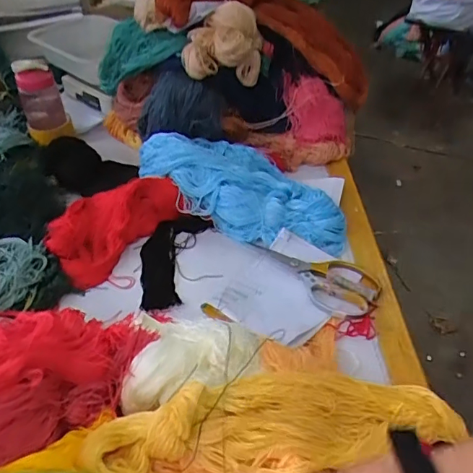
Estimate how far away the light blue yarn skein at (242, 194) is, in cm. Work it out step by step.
Opposite edges: (151, 136), (340, 254)
Physical span ≈ 38.9 cm
Span in pixels = √((340 - 151)² + (254 - 136)²) = 223 px
Focal length ≈ 490 px
Depth = focal length × physical span / span in pixels = 490 × 38.9 / 223 = 85.5 cm
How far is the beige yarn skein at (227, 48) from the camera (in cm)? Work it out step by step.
Opposite edges: (242, 3), (242, 84)
Physical span ≈ 15.9 cm
Span in pixels = 84 - 3 = 81 px
Depth = focal length × physical span / span in pixels = 490 × 15.9 / 81 = 96.2 cm
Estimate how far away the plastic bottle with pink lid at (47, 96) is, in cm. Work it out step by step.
Opposite edges: (20, 60), (48, 144)
Physical span ≈ 17.2 cm
Span in pixels = √((48 - 20)² + (144 - 60)²) = 89 px
Depth = focal length × physical span / span in pixels = 490 × 17.2 / 89 = 94.7 cm
